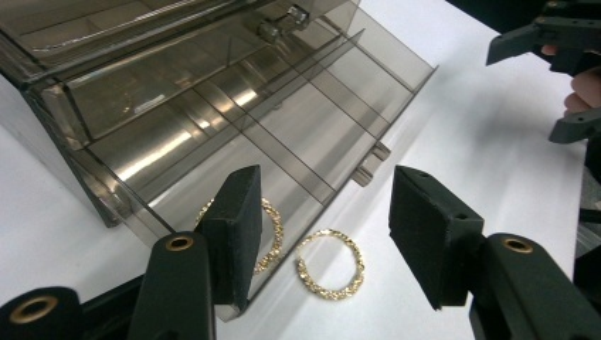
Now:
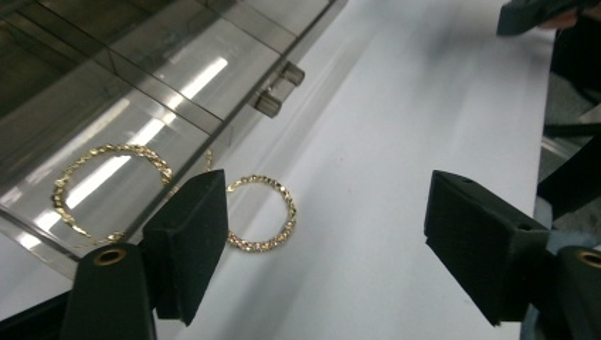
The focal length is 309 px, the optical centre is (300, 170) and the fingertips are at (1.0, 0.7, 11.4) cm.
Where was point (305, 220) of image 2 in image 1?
[371, 277]
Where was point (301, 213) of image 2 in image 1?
[368, 270]
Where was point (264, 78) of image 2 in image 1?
[364, 158]
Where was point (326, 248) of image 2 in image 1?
[388, 306]
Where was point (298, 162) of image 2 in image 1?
[367, 222]
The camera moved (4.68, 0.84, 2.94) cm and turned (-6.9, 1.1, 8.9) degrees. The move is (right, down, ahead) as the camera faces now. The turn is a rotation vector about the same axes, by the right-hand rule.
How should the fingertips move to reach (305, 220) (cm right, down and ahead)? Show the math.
In image 1: (371, 277)
Lens distortion: small
With the camera's turn undone = (371, 277) rotated by (6.9, -1.1, -8.9) degrees = (375, 225)
Disparity in x = 375 - 305 = 70 px
Pixels from centre = 375 - 300 = 75 px
Depth = (focal length × move right - pixels from centre × move ahead) / disparity = (309 × 4.68 - 75 × 2.94) / 70 = (1446.12 - 220.5) / 70 = 1225.62 / 70 = 17.5 cm
Right of the camera = (x - centre x) × depth / focal length = (305 - 300) × 17.5 / 309 = 0.3 cm
Down from the camera = (y - centre y) × depth / focal length = (220 - 170) × 17.5 / 309 = 2.8 cm
From the fingertips = (right, down, depth) - fingertips = (0.3, 2.8, 17.5) - (1.0, 0.7, 11.4) = (-0.7, 2.1, 6.1) cm
Between the fingers? no
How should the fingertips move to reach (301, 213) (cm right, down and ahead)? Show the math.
In image 1: (368, 270)
Lens distortion: small
With the camera's turn undone = (368, 270) rotated by (6.9, -1.1, -8.9) degrees = (371, 219)
Disparity in x = 371 - 301 = 70 px
Pixels from centre = 371 - 300 = 71 px
Depth = (focal length × move right - pixels from centre × move ahead) / disparity = (309 × 4.68 - 71 × 2.94) / 70 = (1446.12 - 208.74) / 70 = 1237.38 / 70 = 17.7 cm
Right of the camera = (x - centre x) × depth / focal length = (301 - 300) × 17.7 / 309 = 0.1 cm
Down from the camera = (y - centre y) × depth / focal length = (213 - 170) × 17.7 / 309 = 2.5 cm
From the fingertips = (right, down, depth) - fingertips = (0.1, 2.5, 17.7) - (1.0, 0.7, 11.4) = (-0.9, 1.8, 6.3) cm
Between the fingers? no
